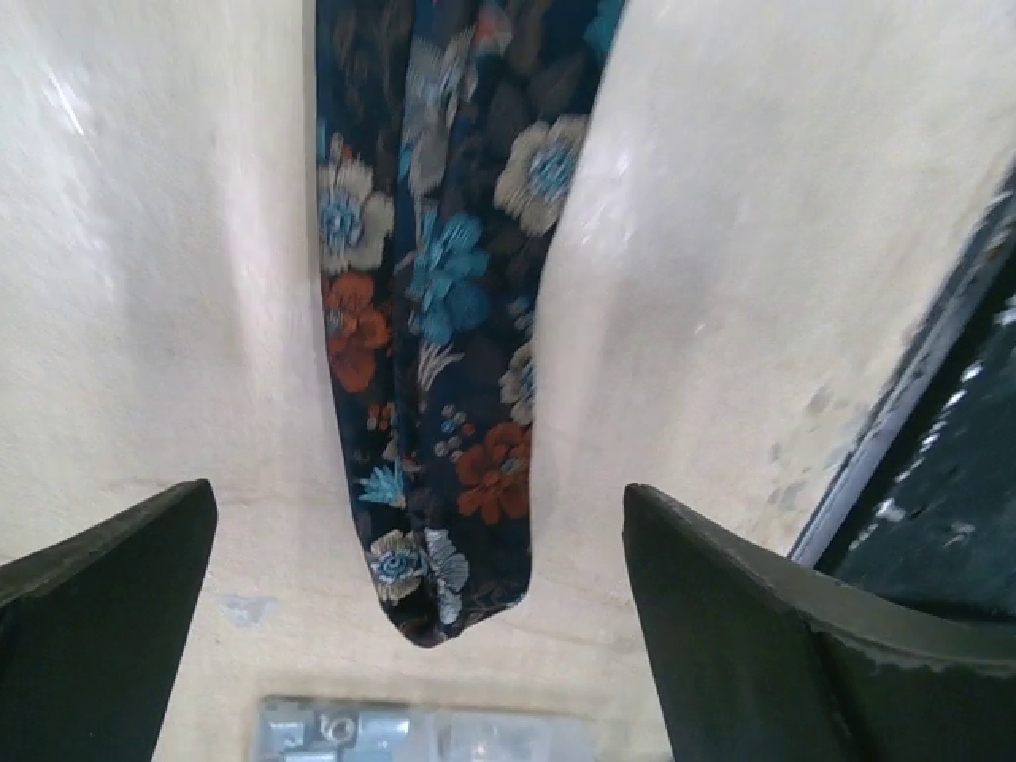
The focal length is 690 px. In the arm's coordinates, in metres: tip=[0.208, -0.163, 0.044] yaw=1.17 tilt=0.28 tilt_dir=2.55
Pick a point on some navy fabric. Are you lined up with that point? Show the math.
Navy fabric: pixel (457, 80)
Going straight down, the gripper lands at: (415, 444)
Offset right in the image ~ 0.010 m
Offset up in the image ~ 0.080 m
Image right, in the arm's axes = (cos(yaw), sin(yaw)) = (cos(1.17), sin(1.17)) = (0.390, 0.921)
Image up, in the arm's axes = (-sin(yaw), cos(yaw)) = (-0.921, 0.390)
Move = offset right * image right + offset up * image up = 0.010 * (0.390, 0.921) + 0.080 * (-0.921, 0.390) = (-0.070, 0.040) m
Goal = tip + move = (0.208, -0.163) + (-0.070, 0.040) = (0.138, -0.123) m
Distance to move = sqrt((-0.070)**2 + 0.040**2) = 0.081 m
Lined up (within 0.02 m)? 0.081 >= 0.02, so no
